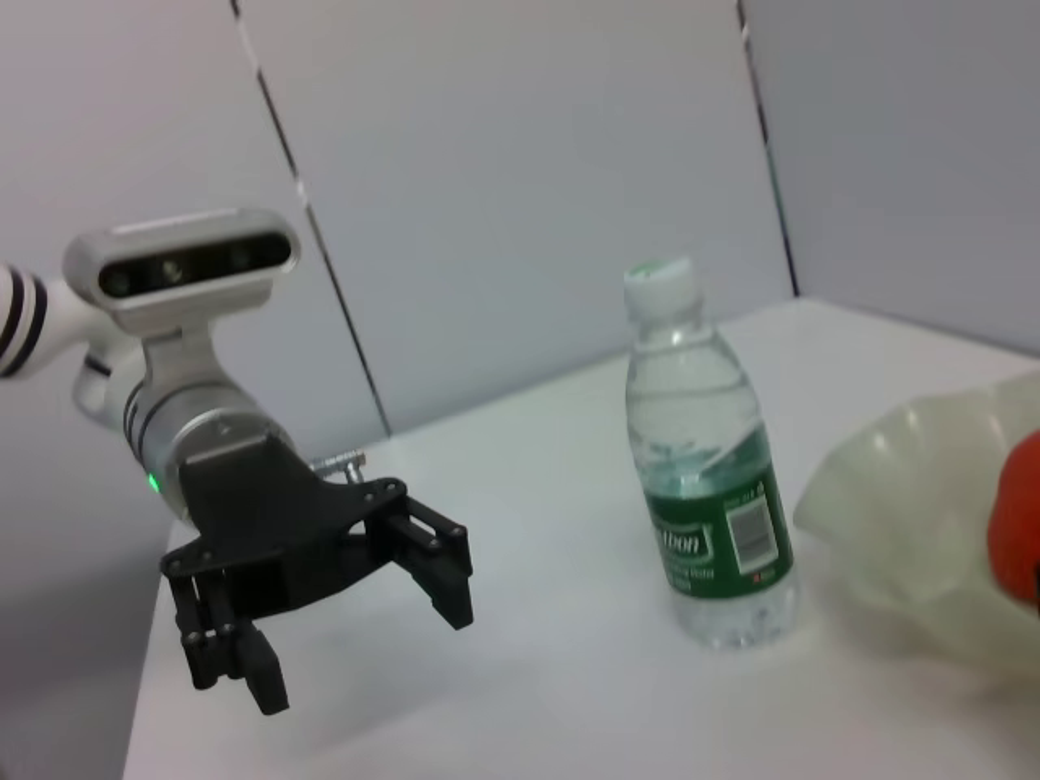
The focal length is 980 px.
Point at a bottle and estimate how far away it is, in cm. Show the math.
Location: (709, 486)
Edge pixels: (655, 266), (750, 646)
Span in the image = √((750 - 655)² + (646 - 266)²) = 392 px
Actual span ≈ 17.9 cm
Depth = focal length · actual span / span in the image = 980 · 17.9 / 392 = 44.8 cm
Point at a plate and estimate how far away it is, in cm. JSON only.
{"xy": [927, 520], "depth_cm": 47.8}
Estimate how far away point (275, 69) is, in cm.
76.7
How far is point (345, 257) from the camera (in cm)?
82.6
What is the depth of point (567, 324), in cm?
88.6
